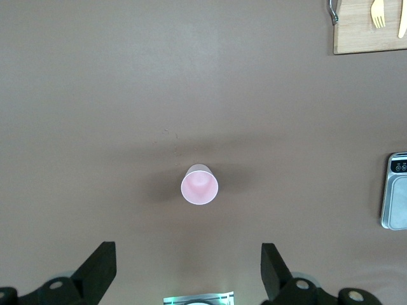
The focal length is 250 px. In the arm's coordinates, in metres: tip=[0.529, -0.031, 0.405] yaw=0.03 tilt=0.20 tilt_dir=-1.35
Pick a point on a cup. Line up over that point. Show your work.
Cup: at (199, 185)
Going straight down, the gripper lands at: (193, 132)
Error right in the picture ≈ 0.009 m
Error up in the picture ≈ -0.122 m
Picture right, in the arm's axes = (cos(yaw), sin(yaw)) = (cos(0.03), sin(0.03)) = (1.000, 0.030)
Picture up, in the arm's axes = (-sin(yaw), cos(yaw)) = (-0.030, 1.000)
Move = error right * picture right + error up * picture up = 0.009 * (1.000, 0.030) + (-0.122) * (-0.030, 1.000) = (0.013, -0.122) m
Target = tip + move = (0.529, -0.031) + (0.013, -0.122) = (0.542, -0.153) m
Length of the move = sqrt(0.013^2 + (-0.122)^2) = 0.123 m
Lined up before moving (within 0.02 m)? 0.123 >= 0.02, so no
